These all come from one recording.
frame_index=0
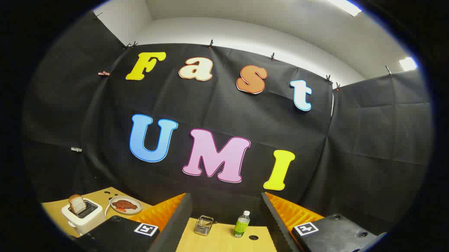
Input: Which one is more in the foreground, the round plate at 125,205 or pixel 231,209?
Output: The round plate at 125,205
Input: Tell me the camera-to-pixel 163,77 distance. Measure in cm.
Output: 85.4 centimeters
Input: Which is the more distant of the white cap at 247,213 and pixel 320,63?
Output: Pixel 320,63
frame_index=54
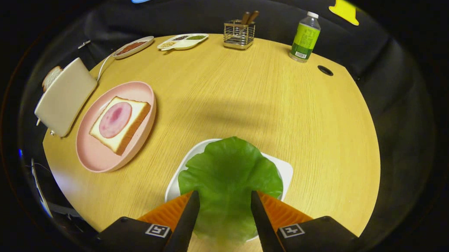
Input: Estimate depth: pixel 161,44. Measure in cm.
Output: 39.4 centimeters
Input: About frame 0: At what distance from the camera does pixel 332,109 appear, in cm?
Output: 91.5 centimeters
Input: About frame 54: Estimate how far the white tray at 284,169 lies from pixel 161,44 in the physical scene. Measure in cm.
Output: 55.7 centimeters
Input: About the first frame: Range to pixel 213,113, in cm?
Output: 83.0 centimeters
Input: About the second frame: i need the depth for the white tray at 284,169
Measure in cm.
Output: 17.2 centimeters
